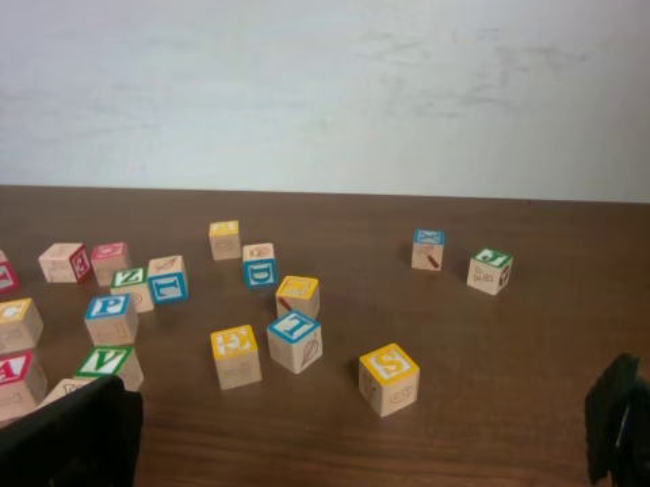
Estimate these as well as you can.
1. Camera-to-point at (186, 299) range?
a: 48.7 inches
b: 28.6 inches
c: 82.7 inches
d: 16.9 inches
d
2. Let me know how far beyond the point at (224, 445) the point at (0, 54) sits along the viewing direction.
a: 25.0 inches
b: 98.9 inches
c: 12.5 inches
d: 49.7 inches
c
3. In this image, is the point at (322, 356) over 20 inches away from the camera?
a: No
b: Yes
a
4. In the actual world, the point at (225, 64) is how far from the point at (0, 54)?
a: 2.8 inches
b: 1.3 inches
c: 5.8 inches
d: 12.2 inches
d
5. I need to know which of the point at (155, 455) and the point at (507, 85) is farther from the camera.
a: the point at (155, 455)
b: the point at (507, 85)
b
